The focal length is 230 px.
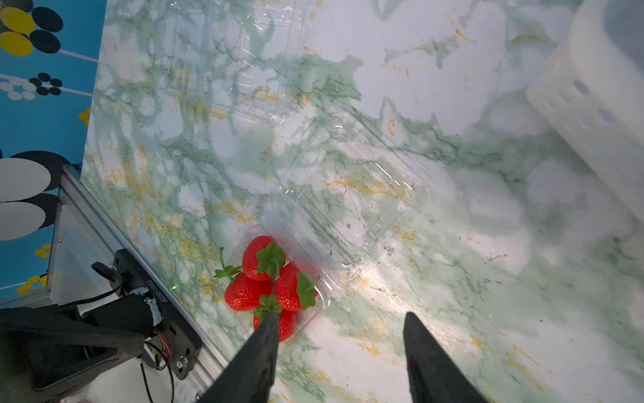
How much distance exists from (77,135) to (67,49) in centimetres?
13.3

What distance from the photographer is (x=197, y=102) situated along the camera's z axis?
257mm

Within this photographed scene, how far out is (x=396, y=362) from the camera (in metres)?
0.190

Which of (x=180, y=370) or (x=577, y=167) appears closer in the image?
(x=577, y=167)

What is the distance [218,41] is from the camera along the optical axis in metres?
0.238

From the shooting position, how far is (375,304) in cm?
19.3

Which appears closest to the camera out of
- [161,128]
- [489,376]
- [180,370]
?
[489,376]

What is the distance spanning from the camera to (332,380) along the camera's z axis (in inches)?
8.44

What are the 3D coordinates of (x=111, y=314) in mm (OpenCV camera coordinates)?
(-285, 140, 287)

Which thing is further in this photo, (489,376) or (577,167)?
(489,376)

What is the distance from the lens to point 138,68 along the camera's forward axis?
298 millimetres

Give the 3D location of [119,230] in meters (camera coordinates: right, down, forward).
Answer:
(-0.337, 0.049, 0.352)

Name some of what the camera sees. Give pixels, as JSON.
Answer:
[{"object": "basket", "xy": [592, 104]}]

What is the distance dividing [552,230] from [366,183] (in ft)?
0.412

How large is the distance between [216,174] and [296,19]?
0.548ft

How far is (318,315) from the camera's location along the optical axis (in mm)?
215

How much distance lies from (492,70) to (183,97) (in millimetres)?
309

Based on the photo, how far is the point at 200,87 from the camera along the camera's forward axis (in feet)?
0.834
